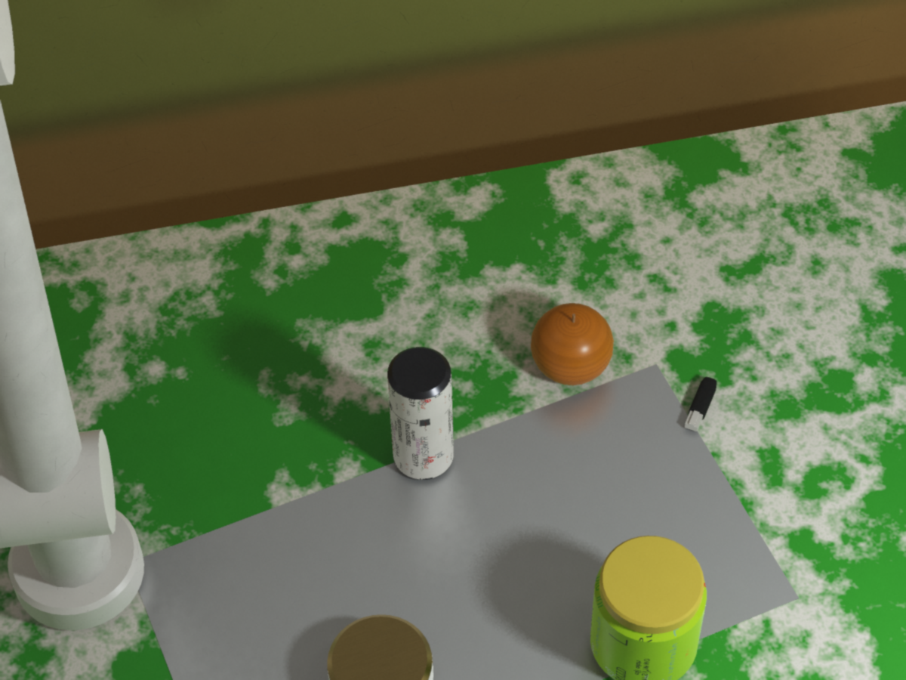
The plug @ (701, 403) lies at roughly 174 centimetres from the camera.
In camera coordinates, the point at (575, 269) has a depth of 185 centimetres.
The depth of the can @ (420, 412) is 163 centimetres.
